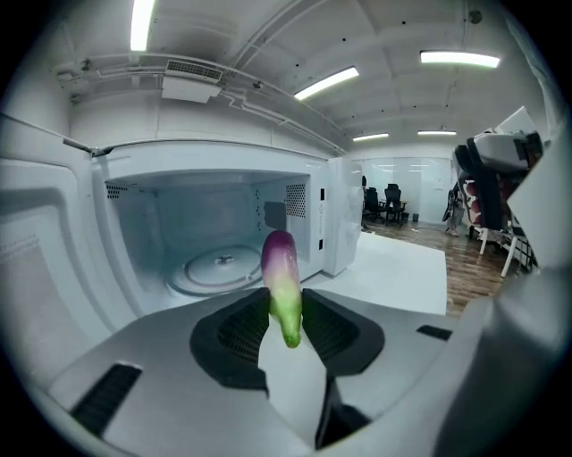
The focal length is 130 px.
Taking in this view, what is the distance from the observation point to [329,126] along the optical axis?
4.156 meters

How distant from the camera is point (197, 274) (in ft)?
0.761

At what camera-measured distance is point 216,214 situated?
1.259 ft

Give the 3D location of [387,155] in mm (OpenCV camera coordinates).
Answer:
(3720, -2589, 3921)

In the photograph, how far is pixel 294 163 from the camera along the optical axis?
0.650ft

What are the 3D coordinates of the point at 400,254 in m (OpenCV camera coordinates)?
(0.382, 0.096, 0.364)

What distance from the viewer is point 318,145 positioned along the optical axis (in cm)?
445.6

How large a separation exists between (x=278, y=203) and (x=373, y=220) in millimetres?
4750

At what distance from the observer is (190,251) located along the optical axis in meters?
0.329

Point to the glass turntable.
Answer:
(219,267)

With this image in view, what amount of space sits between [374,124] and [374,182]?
2.237m

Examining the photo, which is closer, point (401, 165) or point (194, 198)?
point (194, 198)

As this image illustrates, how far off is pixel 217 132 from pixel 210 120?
0.281 m

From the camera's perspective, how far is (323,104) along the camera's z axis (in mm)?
3062

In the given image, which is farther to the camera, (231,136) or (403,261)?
(231,136)

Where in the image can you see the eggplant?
[282, 286]

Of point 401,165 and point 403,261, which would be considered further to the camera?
point 401,165

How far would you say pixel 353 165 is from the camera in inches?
9.67

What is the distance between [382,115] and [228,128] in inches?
186.66
